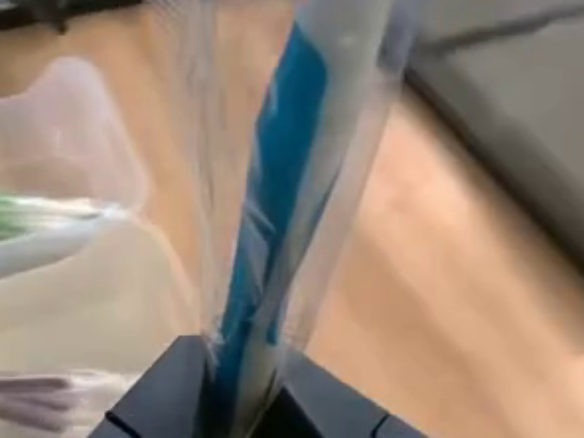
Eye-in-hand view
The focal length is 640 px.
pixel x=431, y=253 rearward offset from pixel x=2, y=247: 166 millimetres
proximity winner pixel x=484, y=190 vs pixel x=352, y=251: pixel x=352, y=251
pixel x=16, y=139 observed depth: 466 millimetres
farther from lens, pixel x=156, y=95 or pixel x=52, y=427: pixel x=156, y=95
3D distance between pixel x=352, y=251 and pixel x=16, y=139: 265 millimetres
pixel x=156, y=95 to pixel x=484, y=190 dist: 278 millimetres
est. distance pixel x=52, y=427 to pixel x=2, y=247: 101 millimetres
